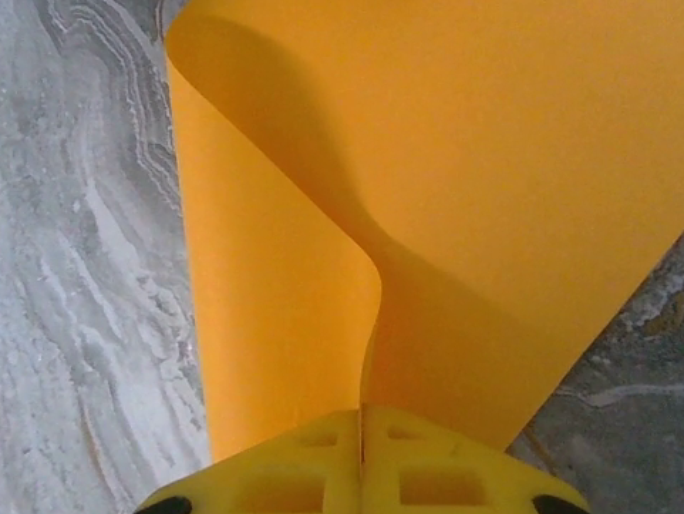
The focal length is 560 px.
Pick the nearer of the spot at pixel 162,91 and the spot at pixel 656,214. spot at pixel 656,214
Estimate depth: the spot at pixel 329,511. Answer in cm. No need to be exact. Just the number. 6
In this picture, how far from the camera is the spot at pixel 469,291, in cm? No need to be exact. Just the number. 9
